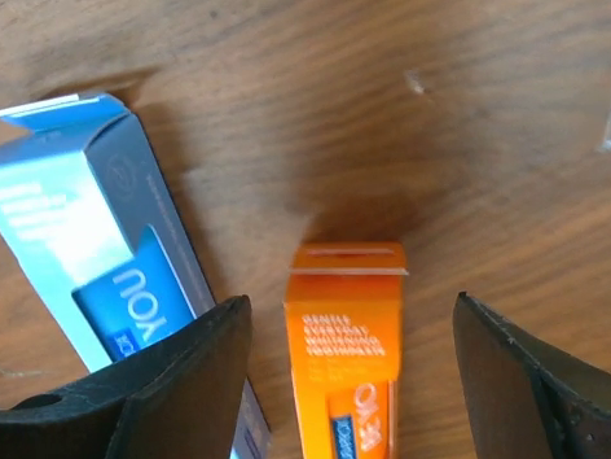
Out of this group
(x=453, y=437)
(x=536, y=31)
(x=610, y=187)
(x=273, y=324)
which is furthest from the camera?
(x=453, y=437)

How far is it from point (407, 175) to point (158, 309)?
95 millimetres

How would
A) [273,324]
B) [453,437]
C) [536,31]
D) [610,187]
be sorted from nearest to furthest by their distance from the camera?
[536,31], [610,187], [273,324], [453,437]

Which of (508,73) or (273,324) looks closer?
(508,73)

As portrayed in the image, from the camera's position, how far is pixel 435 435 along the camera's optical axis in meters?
0.230

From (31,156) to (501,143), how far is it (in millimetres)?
136

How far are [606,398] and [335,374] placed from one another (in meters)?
0.109

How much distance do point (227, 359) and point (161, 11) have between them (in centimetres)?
9.9

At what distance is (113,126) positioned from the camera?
155 millimetres

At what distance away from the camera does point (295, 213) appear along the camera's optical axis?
0.178m

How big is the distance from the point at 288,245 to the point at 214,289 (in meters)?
0.036

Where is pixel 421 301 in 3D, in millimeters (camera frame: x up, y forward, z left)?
(-28, 191, -44)

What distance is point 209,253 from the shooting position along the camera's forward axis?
19.1cm

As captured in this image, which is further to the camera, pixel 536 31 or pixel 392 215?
pixel 392 215

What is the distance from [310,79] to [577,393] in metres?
0.114

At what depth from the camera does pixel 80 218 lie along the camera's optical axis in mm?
148

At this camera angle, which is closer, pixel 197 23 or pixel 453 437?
pixel 197 23

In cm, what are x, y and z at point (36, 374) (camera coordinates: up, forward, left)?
(-6.4, 23.5, 11.9)

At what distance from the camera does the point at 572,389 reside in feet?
0.239

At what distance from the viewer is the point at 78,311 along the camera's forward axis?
0.546 feet

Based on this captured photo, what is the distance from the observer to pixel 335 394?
0.177 meters

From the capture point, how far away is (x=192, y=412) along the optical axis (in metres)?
0.098

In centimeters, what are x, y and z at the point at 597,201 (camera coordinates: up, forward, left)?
(0.9, 16.2, -9.8)
